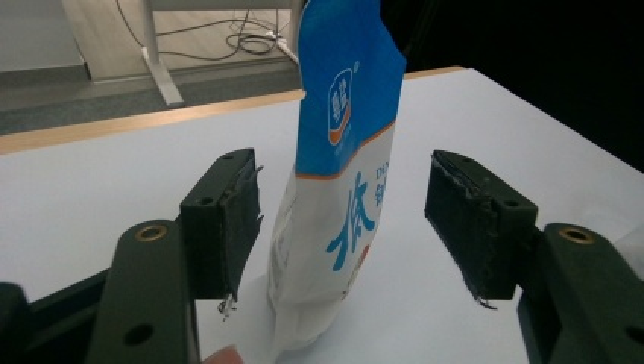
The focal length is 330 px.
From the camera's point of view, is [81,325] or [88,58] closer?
[81,325]

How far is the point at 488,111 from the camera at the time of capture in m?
0.48

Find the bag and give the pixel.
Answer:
(340, 152)

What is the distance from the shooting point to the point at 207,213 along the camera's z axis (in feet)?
0.25

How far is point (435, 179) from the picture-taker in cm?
10.6

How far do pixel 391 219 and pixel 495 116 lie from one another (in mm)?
296

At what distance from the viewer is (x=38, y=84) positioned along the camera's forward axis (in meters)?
1.29

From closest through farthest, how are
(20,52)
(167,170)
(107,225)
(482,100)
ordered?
1. (107,225)
2. (167,170)
3. (482,100)
4. (20,52)

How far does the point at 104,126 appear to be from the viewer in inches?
12.93

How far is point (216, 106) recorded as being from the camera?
384 mm

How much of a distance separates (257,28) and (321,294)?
231.8cm

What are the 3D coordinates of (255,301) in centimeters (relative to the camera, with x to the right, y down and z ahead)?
(-4.3, 7.8, 21.6)

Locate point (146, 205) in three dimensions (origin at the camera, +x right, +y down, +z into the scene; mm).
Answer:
(-134, 18, 251)

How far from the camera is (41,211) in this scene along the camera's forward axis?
230 millimetres

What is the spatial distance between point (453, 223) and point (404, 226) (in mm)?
200

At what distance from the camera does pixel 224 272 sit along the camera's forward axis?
8.1 centimetres

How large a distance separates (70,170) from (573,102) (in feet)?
4.88
